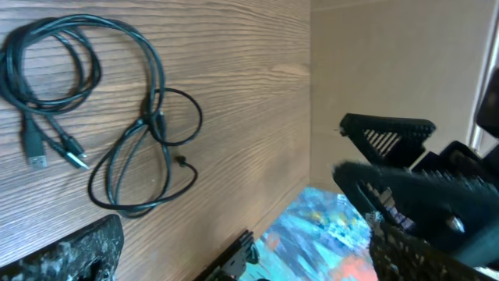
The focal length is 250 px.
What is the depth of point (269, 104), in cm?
62.8
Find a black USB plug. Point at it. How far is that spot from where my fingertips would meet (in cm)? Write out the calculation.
Where the fingertips would meet: pixel (247, 230), depth ≈ 9.5 cm
Black USB plug: pixel (32, 137), depth ≈ 24.2 cm
Forward = object depth − fingertip depth = 24.2 − 9.5 = 14.7 cm
Right of the fingertips ≈ -21.0 cm
Down from the fingertips ≈ -3.7 cm
Distance = √(forward² + right² + down²) = √(14.7² + (-21.0)² + (-3.7)²) = 25.9 cm
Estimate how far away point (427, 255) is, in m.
0.067
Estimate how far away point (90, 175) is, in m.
0.299
